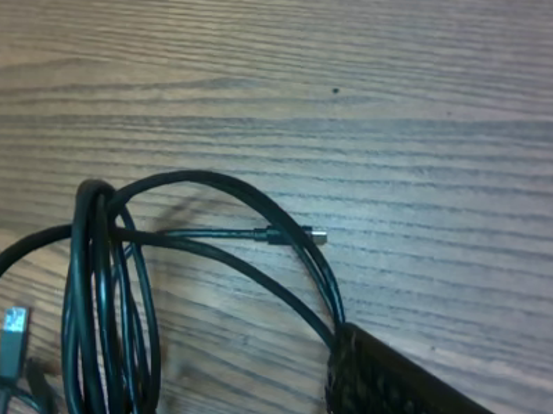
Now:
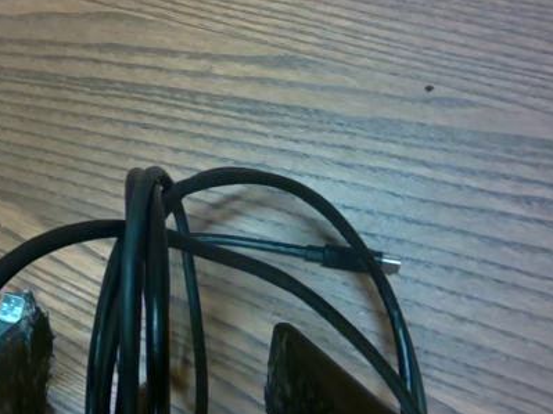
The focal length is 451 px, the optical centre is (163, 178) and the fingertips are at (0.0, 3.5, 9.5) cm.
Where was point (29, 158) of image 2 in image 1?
[17, 189]
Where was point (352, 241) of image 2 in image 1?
[280, 219]
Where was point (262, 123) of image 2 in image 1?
[207, 135]
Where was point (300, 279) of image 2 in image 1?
[241, 255]
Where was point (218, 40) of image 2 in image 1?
[164, 72]
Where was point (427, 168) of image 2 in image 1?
[341, 154]
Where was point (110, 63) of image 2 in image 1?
[76, 101]
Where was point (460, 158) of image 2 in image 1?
[366, 143]
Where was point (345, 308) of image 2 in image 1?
[289, 275]
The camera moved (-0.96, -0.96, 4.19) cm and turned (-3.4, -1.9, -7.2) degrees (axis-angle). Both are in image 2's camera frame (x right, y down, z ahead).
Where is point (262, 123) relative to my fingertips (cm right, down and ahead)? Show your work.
Match in image 1: (207, 135)
Lens distortion: small
Corrected for the turn = (207, 135) rotated by (3.4, 1.9, 7.2) degrees = (229, 115)
Parallax in x = 229 - 262 = -33 px
Pixels from centre = 229 - 163 = 66 px
Depth = (focal length × move right - pixels from centre × move ahead) / parallax = (451 × (-0.96) - 66 × 4.19) / (-33) = (-432.96 - 276.54) / (-33) = -709.5 / (-33) = 21.5 cm
Right of the camera = (x - centre x) × depth / focal length = (262 - 163) × 21.5 / 451 = 4.7 cm
Down from the camera = (y - centre y) × depth / focal length = (123 - 178) × 21.5 / 451 = -2.6 cm
Offset = (right, down, depth) - fingertips = (4.7, -2.6, 21.5) - (0.0, 3.5, 9.5) = (4.7, -6.1, 12.0) cm
If I closed now, would that point be between the fingertips? no
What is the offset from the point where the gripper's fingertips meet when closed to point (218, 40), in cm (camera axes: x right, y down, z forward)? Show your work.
Match in image 1: (164, 72)
Lens distortion: small
Corrected for the turn = (164, 72) rotated by (3.4, 1.9, 7.2) degrees = (194, 45)
Parallax in x = 194 - 218 = -24 px
Pixels from centre = 194 - 163 = 31 px
Depth = (focal length × move right - pixels from centre × move ahead) / parallax = (451 × (-0.96) - 31 × 4.19) / (-24) = (-432.96 - 129.89) / (-24) = -562.85 / (-24) = 23.5 cm
Right of the camera = (x - centre x) × depth / focal length = (218 - 163) × 23.5 / 451 = 2.9 cm
Down from the camera = (y - centre y) × depth / focal length = (40 - 178) × 23.5 / 451 = -7.2 cm
Offset = (right, down, depth) - fingertips = (2.9, -7.2, 23.5) - (0.0, 3.5, 9.5) = (2.9, -10.7, 14.0) cm
If I closed now, would that point be between the fingertips? no
